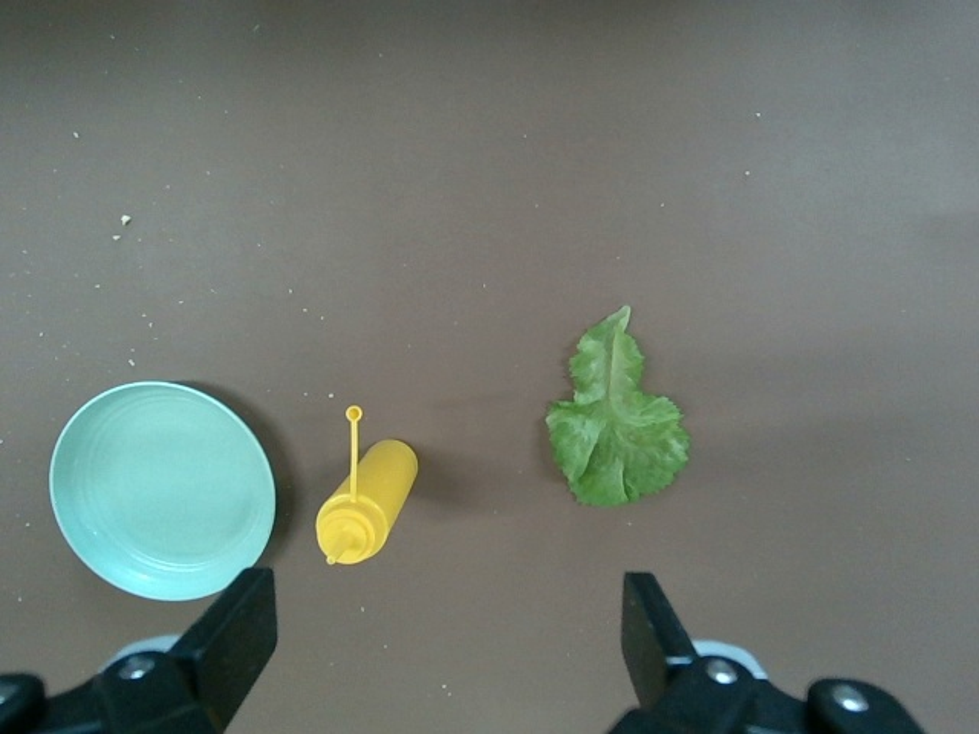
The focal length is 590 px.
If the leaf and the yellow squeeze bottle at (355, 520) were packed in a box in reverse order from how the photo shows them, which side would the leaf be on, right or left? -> left
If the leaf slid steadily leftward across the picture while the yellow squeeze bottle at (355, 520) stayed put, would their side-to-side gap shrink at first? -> yes
